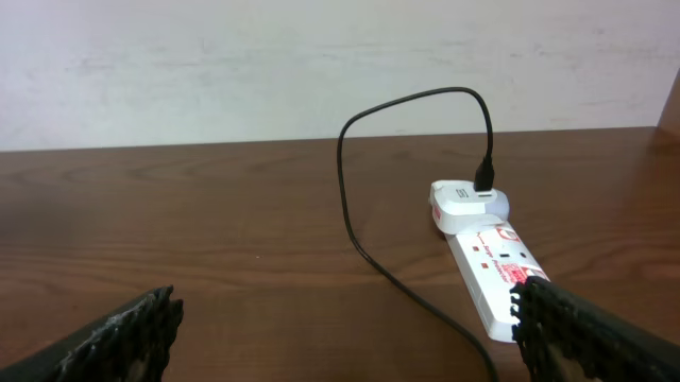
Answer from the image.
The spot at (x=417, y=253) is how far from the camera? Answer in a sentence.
The range from the camera to the spot at (x=417, y=253) is 13.7 in.
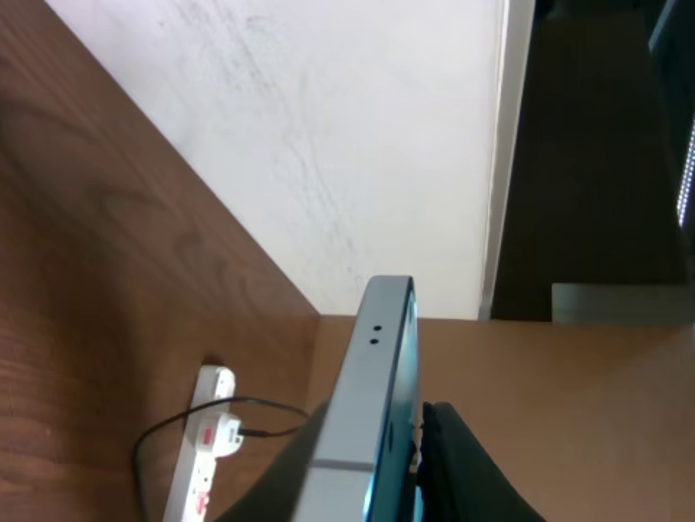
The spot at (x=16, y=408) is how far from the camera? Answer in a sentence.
The range from the camera to the spot at (x=16, y=408) is 14.8 in.
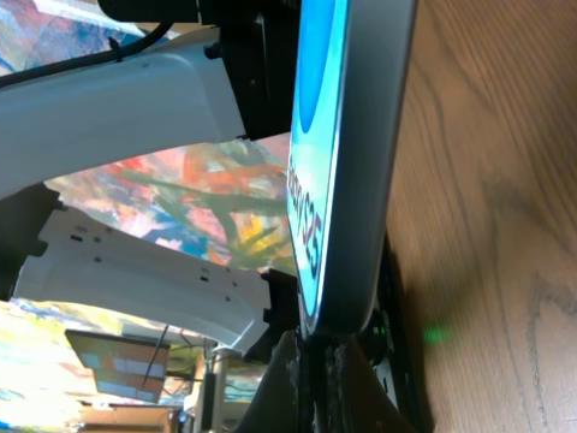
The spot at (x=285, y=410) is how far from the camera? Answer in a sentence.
The range from the camera to the spot at (x=285, y=410) is 2.5 in.
